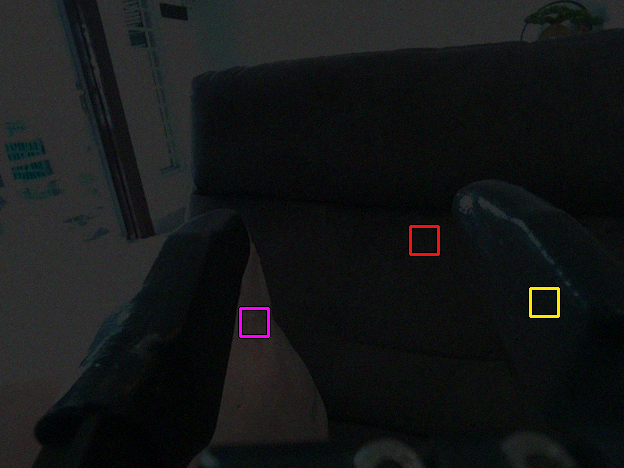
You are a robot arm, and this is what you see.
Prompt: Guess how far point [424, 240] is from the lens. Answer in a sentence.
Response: Along the camera's viewing axis, point [424, 240] is 53.8cm out.

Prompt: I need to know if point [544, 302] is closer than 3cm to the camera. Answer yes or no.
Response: No

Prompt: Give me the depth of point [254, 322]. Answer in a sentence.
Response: The depth of point [254, 322] is 37.8cm.

